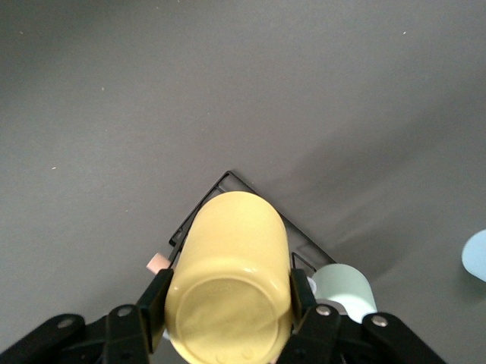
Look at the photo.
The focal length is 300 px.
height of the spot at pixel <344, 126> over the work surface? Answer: About 0 mm.
